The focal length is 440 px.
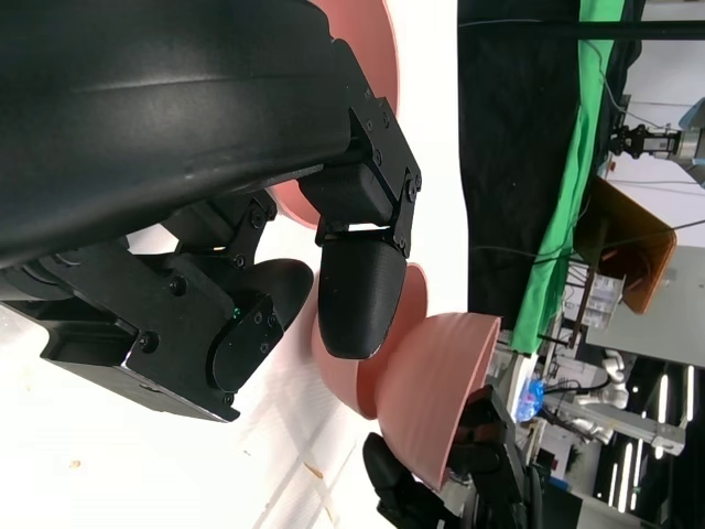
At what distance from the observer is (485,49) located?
749 millimetres

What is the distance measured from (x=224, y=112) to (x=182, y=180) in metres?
0.013

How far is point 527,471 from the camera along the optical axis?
28.9 centimetres

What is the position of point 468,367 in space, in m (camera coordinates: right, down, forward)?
(0.064, 0.060, 0.255)

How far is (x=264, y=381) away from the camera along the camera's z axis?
0.938 feet

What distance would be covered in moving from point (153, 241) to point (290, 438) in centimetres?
20.0

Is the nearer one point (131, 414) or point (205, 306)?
point (205, 306)

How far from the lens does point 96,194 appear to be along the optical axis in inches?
2.10

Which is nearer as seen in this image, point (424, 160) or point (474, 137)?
point (424, 160)

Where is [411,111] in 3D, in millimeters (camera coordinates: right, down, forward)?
(47, -137, 389)

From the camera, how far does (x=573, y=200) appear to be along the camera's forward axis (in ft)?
2.935

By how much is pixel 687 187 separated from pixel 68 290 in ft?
7.092

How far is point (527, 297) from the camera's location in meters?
1.024

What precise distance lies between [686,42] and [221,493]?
199.9 cm

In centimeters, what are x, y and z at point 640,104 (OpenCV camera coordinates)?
(111.7, -63.6, 171.2)

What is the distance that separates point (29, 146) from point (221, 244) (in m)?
0.074

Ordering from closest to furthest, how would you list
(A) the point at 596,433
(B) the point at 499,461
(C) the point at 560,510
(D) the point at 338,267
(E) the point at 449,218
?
(D) the point at 338,267, (B) the point at 499,461, (E) the point at 449,218, (A) the point at 596,433, (C) the point at 560,510

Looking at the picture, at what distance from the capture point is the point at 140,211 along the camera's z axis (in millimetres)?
59

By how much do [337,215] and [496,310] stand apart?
104.4 centimetres

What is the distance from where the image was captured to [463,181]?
0.909m

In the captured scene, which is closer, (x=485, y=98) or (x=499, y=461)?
(x=499, y=461)

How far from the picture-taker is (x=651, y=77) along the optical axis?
5.383 feet

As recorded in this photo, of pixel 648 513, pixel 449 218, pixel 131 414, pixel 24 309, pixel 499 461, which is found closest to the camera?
pixel 24 309
